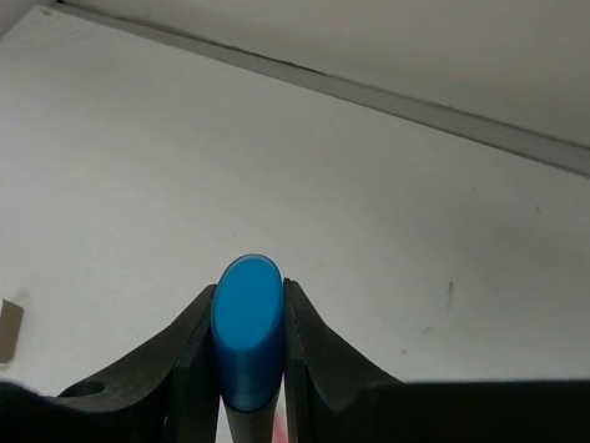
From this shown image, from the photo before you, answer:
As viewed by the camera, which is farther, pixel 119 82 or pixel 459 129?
pixel 119 82

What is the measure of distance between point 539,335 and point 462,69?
204mm

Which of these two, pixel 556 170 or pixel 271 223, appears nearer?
pixel 556 170

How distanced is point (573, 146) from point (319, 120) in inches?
8.11

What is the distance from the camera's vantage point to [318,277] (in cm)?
37.7

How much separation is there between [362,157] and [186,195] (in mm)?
170

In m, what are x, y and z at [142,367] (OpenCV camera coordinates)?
(-0.026, 0.025, 0.083)

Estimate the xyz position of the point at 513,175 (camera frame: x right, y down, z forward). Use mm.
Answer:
(159, -34, 367)

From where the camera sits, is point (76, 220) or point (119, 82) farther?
point (119, 82)

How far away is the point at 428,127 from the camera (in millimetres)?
414

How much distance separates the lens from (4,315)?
0.440 m

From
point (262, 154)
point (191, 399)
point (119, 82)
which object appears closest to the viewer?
point (191, 399)

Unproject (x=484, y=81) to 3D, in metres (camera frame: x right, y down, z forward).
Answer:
(0.144, -0.106, 0.382)

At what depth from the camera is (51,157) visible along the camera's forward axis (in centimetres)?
57.7

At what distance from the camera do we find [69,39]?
0.713 m

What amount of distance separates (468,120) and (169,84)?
0.340m

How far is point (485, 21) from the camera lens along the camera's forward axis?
1.096 feet

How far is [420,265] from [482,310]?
0.051 m

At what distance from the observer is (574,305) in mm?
309

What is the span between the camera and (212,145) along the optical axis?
492 millimetres

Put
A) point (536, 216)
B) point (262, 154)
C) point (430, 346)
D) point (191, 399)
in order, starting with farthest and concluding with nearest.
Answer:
point (262, 154) → point (536, 216) → point (430, 346) → point (191, 399)

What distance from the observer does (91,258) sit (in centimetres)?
46.8

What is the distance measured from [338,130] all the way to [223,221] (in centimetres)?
13.1
